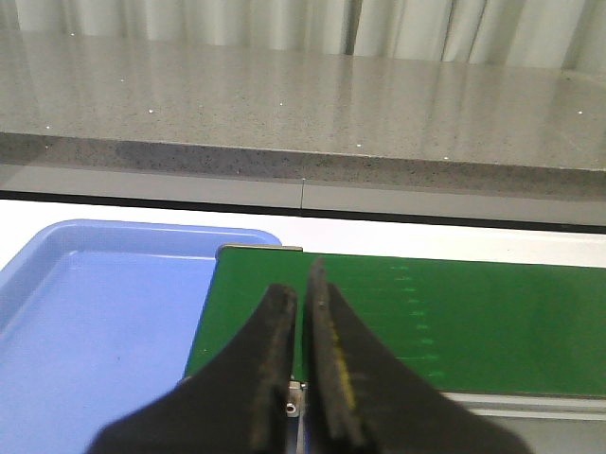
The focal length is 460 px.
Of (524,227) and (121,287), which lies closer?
(121,287)

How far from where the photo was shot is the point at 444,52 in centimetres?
107.4

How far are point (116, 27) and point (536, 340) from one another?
1079 mm

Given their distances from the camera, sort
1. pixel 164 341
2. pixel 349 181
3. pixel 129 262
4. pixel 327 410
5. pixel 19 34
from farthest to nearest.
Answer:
pixel 19 34
pixel 349 181
pixel 129 262
pixel 164 341
pixel 327 410

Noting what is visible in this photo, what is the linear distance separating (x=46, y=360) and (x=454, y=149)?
503 millimetres

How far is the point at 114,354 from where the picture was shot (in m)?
0.400

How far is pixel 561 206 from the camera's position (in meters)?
0.604

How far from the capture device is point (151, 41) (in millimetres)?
1088

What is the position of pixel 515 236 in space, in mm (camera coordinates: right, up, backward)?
(273, -40, -602)

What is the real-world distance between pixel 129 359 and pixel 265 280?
13.3 cm

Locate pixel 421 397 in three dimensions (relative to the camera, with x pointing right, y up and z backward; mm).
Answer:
(16, -26, -64)

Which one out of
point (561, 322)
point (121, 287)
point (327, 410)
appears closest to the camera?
point (327, 410)

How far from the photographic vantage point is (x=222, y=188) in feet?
1.991

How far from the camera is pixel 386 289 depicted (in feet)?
1.286

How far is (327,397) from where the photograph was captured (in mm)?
71

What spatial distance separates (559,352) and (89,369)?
36.5 cm

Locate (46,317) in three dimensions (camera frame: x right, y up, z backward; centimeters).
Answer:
(-23.8, -10.3, -43.4)

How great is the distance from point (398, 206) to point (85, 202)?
41.5 centimetres

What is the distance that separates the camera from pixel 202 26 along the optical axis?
3.497ft

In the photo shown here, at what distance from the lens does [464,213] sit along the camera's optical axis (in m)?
0.612

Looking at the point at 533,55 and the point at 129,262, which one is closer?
the point at 129,262

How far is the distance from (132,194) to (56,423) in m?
0.328

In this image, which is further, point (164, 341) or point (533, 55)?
point (533, 55)
